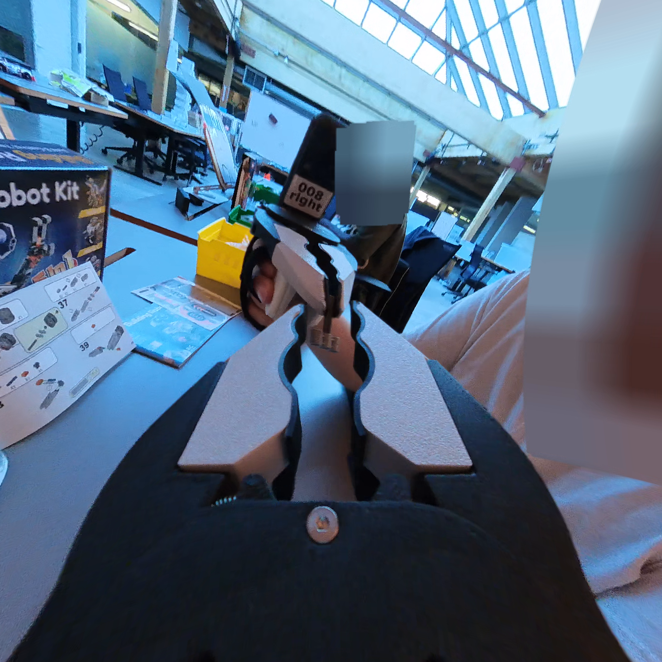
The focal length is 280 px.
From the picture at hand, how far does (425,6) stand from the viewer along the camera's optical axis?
16.202 feet

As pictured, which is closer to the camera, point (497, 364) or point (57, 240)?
point (57, 240)

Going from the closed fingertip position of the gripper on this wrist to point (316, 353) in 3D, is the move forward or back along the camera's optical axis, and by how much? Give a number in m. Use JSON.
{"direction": "forward", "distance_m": 0.257}

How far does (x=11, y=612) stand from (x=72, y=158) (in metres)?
0.393

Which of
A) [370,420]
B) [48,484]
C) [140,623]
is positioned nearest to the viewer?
[140,623]

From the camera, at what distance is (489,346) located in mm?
384

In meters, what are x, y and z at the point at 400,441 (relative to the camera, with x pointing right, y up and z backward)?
(0.017, -0.027, -0.068)

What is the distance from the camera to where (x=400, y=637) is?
39 mm

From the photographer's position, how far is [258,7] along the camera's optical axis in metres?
4.656

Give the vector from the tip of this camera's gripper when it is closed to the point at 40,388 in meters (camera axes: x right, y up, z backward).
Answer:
(-0.284, -0.070, -0.119)

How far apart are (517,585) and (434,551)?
1.2 centimetres

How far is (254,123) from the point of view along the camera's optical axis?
3.375 meters

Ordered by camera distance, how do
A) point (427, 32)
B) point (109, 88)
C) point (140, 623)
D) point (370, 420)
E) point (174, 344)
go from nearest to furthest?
point (140, 623), point (370, 420), point (174, 344), point (109, 88), point (427, 32)

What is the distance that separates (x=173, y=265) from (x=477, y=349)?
668 millimetres

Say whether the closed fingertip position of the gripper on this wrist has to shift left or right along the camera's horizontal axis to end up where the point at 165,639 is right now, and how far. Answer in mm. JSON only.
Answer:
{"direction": "left", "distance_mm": 22}

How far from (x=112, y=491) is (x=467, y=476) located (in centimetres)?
7.7

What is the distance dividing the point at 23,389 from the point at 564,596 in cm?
38.6

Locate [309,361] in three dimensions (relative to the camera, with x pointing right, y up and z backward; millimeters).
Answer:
(-45, -62, -567)

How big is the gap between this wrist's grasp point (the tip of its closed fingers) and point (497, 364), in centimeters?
31.4

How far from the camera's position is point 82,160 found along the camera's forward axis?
30.3 centimetres

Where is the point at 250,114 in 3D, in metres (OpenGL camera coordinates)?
(-0.969, 2.598, -3.330)

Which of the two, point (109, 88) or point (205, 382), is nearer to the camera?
point (205, 382)

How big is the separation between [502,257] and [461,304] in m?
5.543

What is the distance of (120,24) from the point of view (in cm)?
475.5

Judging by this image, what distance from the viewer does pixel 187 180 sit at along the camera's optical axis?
4550 millimetres

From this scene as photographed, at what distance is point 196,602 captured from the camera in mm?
42
